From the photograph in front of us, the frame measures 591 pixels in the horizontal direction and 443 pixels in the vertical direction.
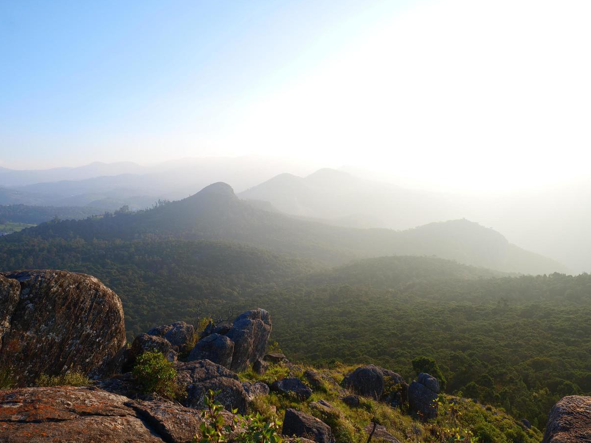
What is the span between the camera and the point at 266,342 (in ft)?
80.5

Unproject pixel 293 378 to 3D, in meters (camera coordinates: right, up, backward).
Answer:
(0.00, -8.46, -16.25)

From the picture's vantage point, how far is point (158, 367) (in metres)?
9.05

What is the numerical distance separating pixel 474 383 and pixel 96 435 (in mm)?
31968

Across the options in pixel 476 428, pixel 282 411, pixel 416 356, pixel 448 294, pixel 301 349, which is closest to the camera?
pixel 282 411

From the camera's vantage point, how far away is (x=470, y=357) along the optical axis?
3336 cm

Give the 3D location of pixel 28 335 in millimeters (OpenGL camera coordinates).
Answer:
(-7874, -3437, -9738)

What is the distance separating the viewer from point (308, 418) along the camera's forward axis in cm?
1049

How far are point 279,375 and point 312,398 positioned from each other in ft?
14.0

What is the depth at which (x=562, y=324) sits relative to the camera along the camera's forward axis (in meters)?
39.9

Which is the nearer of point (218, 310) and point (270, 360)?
point (270, 360)

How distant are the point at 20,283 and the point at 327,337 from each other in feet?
146

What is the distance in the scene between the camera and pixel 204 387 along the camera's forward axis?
10.1m

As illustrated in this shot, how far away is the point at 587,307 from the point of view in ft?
146

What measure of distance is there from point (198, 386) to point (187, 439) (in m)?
4.25

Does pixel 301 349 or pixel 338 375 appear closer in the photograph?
pixel 338 375

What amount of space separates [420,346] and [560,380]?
15426 mm

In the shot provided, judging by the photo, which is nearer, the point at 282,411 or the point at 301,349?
the point at 282,411

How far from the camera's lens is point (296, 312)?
70.0 meters

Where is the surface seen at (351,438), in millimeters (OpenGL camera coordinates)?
(2075, -7859, -10773)

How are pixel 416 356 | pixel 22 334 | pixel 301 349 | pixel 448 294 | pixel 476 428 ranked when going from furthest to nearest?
pixel 448 294
pixel 301 349
pixel 416 356
pixel 476 428
pixel 22 334

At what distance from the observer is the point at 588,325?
37456 mm

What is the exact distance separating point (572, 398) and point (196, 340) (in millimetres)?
19386
